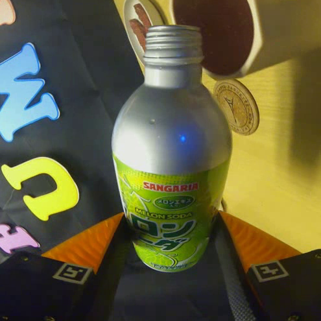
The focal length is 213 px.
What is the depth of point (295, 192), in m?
0.256
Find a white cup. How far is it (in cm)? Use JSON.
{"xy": [270, 20], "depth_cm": 7.3}
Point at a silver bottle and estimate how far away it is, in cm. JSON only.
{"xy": [171, 150], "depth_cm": 8.5}
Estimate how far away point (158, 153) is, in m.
0.085
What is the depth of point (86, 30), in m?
0.662
